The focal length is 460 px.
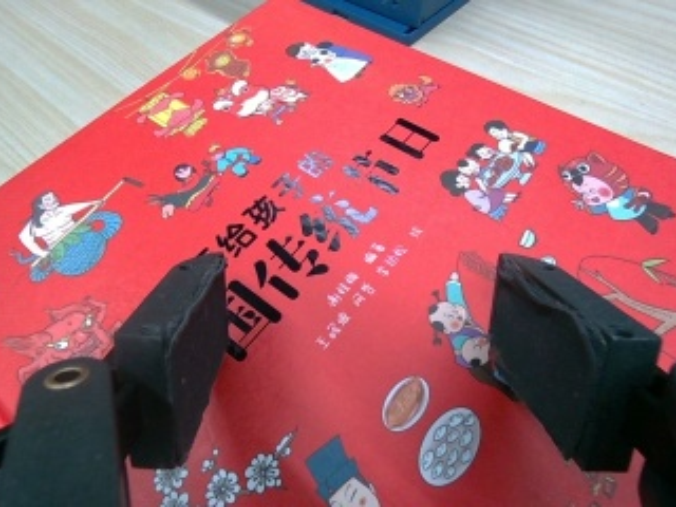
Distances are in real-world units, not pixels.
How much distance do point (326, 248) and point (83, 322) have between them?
0.06 metres

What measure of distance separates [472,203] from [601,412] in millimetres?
73

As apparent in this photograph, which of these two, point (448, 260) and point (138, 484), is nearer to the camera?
point (138, 484)

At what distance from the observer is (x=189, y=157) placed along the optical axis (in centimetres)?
13.9

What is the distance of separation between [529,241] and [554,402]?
0.06 metres

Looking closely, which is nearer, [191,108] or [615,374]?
[615,374]

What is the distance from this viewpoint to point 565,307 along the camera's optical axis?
0.07 meters

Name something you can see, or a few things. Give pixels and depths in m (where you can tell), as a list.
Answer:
- red book [347,180]: 0.133 m
- rack [389,11]

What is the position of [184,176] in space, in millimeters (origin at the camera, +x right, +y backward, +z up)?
(-46, -135, 23)

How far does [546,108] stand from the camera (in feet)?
0.49

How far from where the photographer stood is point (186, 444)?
6.9 centimetres

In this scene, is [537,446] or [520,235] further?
[520,235]

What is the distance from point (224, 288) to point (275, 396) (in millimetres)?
29

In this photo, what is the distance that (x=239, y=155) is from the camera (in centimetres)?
13.9

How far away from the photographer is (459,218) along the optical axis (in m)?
0.13

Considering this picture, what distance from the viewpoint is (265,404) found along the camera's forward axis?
0.10 m

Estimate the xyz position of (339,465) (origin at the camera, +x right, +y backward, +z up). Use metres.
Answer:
(0.000, -0.094, -0.043)

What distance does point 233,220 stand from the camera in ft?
0.41
